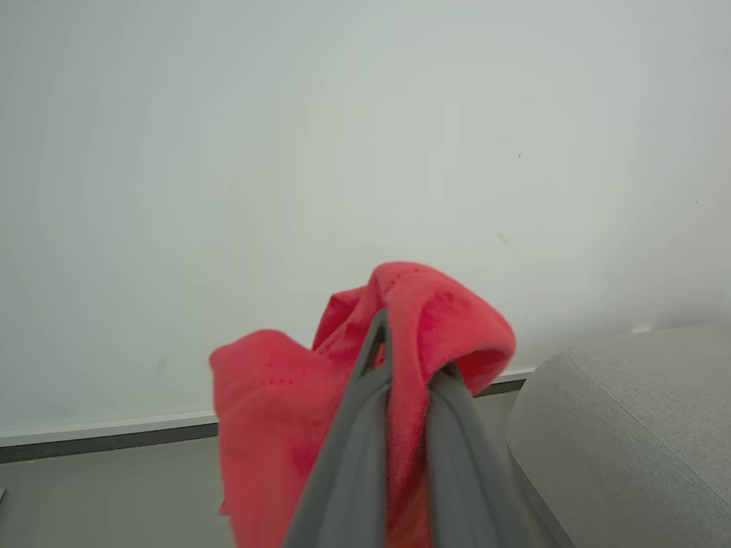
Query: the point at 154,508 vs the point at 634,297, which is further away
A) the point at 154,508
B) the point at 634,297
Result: B
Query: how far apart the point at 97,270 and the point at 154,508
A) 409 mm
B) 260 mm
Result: A
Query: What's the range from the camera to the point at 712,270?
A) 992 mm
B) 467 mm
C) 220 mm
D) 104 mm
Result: A
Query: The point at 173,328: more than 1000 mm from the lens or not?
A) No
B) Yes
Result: A
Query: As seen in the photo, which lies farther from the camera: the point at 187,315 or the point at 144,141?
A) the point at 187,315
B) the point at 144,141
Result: A
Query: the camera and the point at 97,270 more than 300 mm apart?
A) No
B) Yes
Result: B
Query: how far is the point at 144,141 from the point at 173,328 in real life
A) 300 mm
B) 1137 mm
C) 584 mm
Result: A
